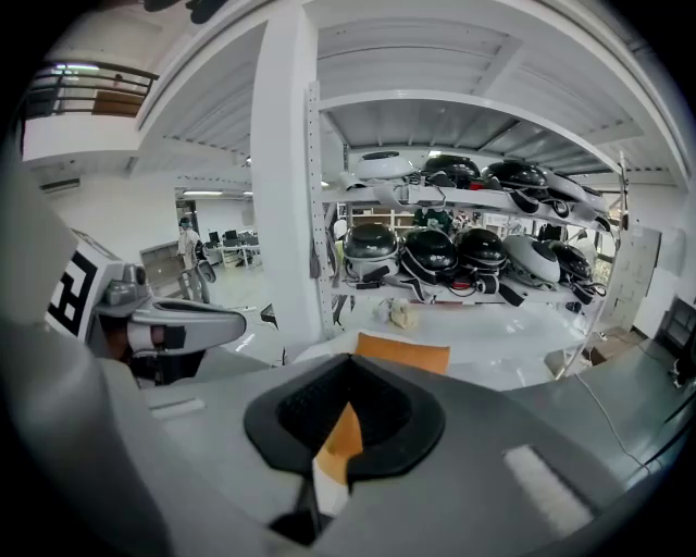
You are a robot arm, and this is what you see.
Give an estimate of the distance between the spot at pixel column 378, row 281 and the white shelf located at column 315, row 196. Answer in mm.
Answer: 450 millimetres
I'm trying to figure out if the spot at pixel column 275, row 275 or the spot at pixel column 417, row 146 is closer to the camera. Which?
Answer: the spot at pixel column 275, row 275
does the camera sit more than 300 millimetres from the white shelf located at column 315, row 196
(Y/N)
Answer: Y
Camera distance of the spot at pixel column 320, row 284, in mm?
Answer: 781 millimetres
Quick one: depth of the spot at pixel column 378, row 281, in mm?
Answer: 694 millimetres
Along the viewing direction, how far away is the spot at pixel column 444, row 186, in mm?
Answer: 537 millimetres
